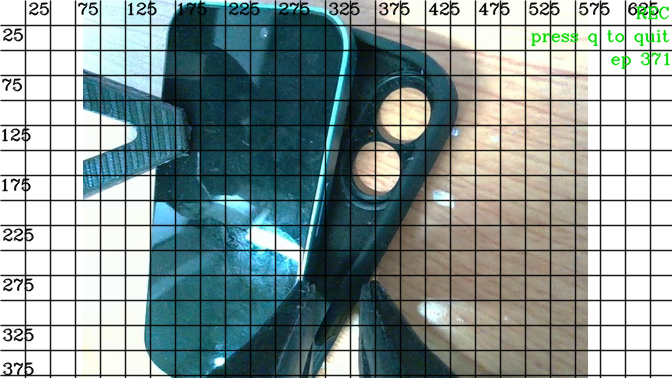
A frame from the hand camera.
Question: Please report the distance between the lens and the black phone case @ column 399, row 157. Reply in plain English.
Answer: That's 3.6 inches.

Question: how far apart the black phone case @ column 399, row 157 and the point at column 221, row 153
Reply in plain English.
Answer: About 2.4 inches apart.

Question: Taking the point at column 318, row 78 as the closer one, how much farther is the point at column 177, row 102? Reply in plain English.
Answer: The gap is 1.1 inches.

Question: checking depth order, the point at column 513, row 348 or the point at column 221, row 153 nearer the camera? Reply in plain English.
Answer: The point at column 513, row 348, I think.

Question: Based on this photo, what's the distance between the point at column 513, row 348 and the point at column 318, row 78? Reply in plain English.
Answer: Around 3.5 inches.

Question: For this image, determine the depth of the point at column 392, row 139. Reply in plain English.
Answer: The point at column 392, row 139 sits about 3.6 inches away.

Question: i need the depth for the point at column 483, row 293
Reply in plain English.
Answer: Somewhere near 3.1 inches.

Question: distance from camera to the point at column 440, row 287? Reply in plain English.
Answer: Roughly 3.4 inches from the viewpoint.

